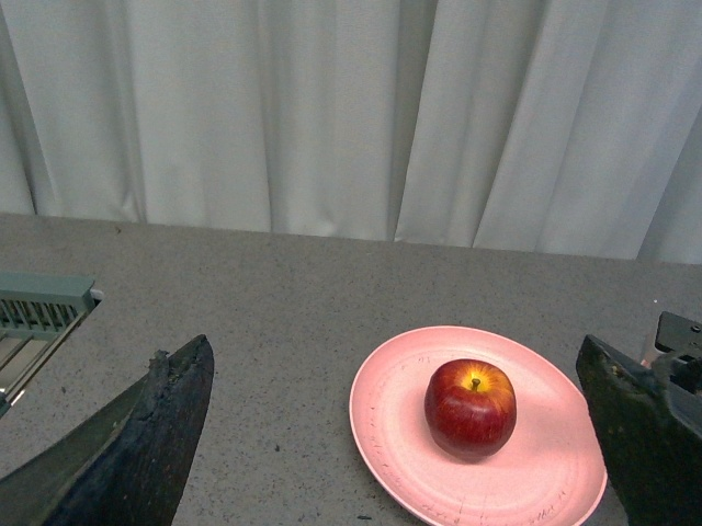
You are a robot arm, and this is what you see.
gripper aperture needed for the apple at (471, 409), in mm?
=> It's about 74 mm across.
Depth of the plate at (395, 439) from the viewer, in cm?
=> The camera is 40 cm from the plate at (395, 439).
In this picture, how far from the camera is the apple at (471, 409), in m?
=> Looks like 0.35 m.
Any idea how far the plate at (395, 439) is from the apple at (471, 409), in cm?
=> Around 8 cm.
